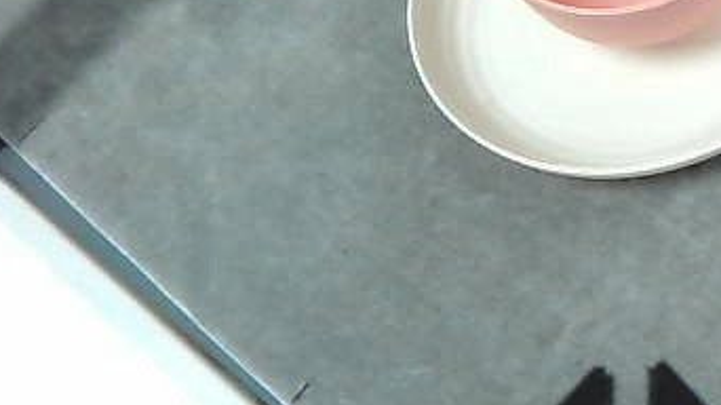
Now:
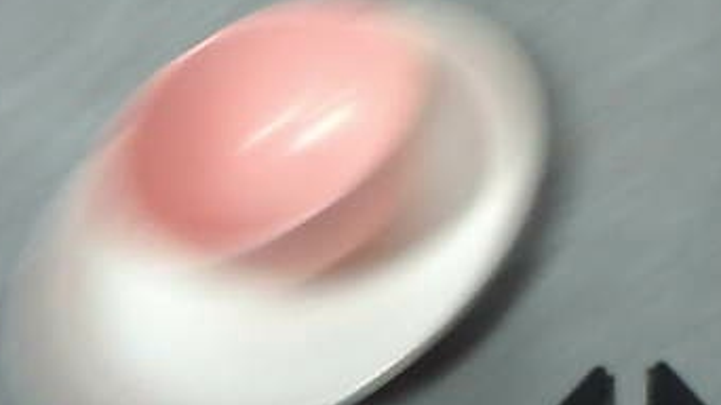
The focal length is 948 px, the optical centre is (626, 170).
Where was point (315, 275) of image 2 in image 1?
[654, 45]
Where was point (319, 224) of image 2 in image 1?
[683, 4]
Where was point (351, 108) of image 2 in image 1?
out of view
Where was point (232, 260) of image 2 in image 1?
[602, 21]
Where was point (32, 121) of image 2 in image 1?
out of view
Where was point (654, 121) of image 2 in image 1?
out of view
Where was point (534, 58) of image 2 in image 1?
out of view
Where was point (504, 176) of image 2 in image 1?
out of view
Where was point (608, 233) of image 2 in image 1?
out of view
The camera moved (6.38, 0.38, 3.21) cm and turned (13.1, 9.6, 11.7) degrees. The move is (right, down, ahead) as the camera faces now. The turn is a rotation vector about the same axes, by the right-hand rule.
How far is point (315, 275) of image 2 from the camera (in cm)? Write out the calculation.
Same point in image 1: (654, 45)
Lens distortion: small
With the camera's turn undone = (654, 45) rotated by (-13.1, -9.6, -11.7) degrees = (491, 275)
Disparity in x = 491 - 315 = 176 px
Pixels from centre = 491 - 626 = -135 px
Depth = (focal length * move right - pixels from centre * move ahead) / disparity = (948 * 6.38 - (-135) * 3.21) / 176 = (6048.24 - (-433.35)) / 176 = 6481.59 / 176 = 36.8 cm
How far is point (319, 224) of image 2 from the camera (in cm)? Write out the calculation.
Same point in image 1: (683, 4)
Lens distortion: small
With the camera's turn undone = (683, 4) rotated by (-13.1, -9.6, -11.7) degrees = (512, 229)
Disparity in x = 512 - 319 = 193 px
Pixels from centre = 512 - 626 = -114 px
Depth = (focal length * move right - pixels from centre * move ahead) / disparity = (948 * 6.38 - (-114) * 3.21) / 193 = (6048.24 - (-365.94)) / 193 = 6414.18 / 193 = 33.2 cm
